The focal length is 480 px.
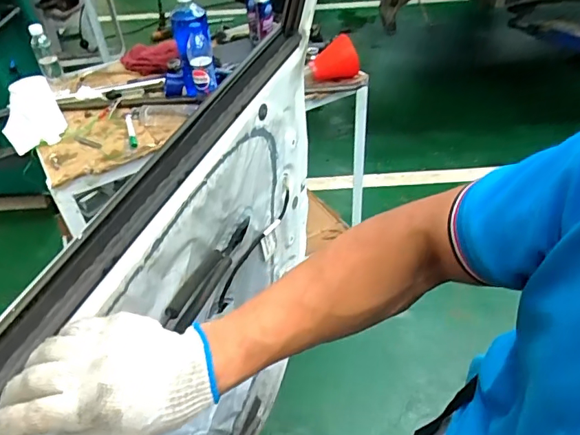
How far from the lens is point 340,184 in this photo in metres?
2.348

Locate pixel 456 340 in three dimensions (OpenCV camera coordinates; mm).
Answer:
(522, 385, 1517)

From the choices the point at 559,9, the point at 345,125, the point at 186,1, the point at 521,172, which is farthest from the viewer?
the point at 345,125

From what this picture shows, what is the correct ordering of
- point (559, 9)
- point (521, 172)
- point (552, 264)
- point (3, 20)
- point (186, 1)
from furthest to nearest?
1. point (559, 9)
2. point (3, 20)
3. point (186, 1)
4. point (521, 172)
5. point (552, 264)

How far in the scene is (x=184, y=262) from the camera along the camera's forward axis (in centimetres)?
57.8

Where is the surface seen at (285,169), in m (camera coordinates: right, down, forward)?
(-0.008, -0.077, 0.774)

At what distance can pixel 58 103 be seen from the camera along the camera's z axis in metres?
1.282

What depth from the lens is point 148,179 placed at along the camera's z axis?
51.0 cm

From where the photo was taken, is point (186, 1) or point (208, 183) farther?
point (186, 1)

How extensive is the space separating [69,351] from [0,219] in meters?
2.151

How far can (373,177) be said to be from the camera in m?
2.321

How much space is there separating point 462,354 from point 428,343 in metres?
0.106

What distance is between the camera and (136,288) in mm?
488

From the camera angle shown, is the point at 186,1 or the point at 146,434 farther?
the point at 186,1

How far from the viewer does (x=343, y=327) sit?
1.364ft

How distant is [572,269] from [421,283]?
149 mm

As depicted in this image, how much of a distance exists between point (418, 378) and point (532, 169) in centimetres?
131.6

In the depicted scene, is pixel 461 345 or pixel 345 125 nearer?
pixel 461 345

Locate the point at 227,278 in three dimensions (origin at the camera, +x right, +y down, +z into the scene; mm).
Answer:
(-92, 90, 711)

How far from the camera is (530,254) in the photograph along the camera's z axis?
1.029 ft

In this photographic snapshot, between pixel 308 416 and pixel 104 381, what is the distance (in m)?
1.258

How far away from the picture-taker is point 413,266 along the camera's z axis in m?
0.405

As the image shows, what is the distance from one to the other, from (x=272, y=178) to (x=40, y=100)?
765mm
